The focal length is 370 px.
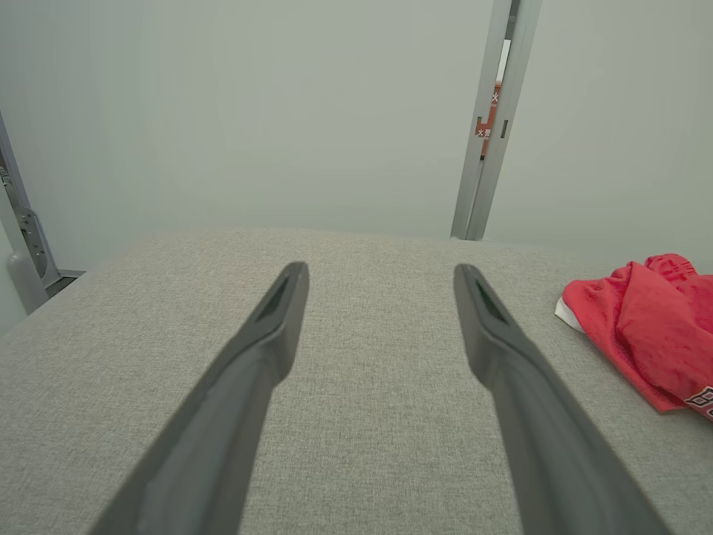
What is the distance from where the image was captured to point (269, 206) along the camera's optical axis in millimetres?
801

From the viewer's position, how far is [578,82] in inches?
25.42

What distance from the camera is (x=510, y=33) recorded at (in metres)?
0.62

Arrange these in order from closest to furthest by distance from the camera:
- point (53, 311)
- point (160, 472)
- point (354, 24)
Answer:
point (160, 472) < point (53, 311) < point (354, 24)

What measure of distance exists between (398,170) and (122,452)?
0.66 m

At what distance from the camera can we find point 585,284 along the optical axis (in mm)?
350

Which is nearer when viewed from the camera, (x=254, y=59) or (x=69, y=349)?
(x=69, y=349)

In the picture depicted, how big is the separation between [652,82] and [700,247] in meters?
0.42

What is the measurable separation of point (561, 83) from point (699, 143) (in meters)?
0.33

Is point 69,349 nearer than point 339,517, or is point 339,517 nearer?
point 339,517

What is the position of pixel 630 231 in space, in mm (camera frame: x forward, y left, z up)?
(786, -622, 82)

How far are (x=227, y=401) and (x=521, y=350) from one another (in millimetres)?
59

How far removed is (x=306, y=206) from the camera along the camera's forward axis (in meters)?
0.80

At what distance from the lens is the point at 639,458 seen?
0.22 m

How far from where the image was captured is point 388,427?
0.778ft

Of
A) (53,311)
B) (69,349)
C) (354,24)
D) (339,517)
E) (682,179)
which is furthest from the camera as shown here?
(682,179)

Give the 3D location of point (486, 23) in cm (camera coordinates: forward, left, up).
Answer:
(60.8, -23.1, 43.2)

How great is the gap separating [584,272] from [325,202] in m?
0.52

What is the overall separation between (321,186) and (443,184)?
26.0cm

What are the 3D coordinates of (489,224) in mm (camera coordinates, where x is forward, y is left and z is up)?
(798, -298, 98)

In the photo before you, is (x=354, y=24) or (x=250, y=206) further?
(x=250, y=206)

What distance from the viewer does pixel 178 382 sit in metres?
0.26

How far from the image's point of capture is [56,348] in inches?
11.41
